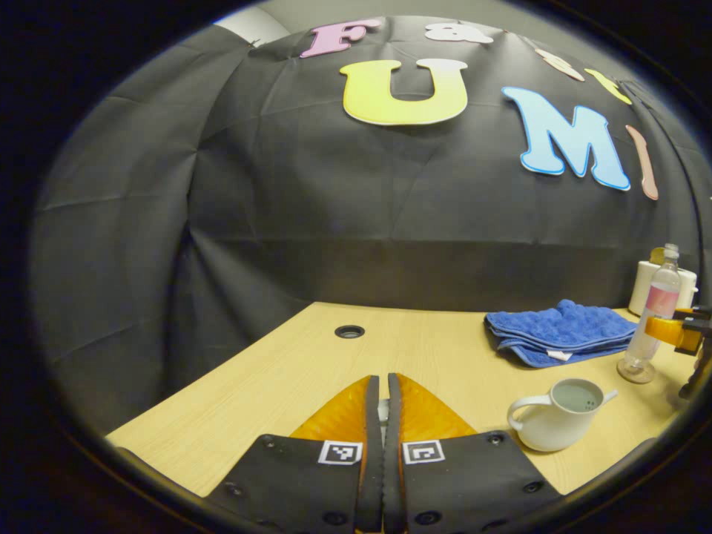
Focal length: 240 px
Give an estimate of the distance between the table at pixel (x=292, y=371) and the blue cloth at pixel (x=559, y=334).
My estimate is 463 millimetres.
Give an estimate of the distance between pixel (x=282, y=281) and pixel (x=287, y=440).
My estimate is 584 millimetres.
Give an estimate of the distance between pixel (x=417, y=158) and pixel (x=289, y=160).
My estimate is 309 millimetres.
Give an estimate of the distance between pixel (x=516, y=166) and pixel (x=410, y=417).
My estimate is 581 millimetres.
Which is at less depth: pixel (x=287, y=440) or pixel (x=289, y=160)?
That's pixel (x=287, y=440).
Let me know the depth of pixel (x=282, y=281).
620 millimetres or so.
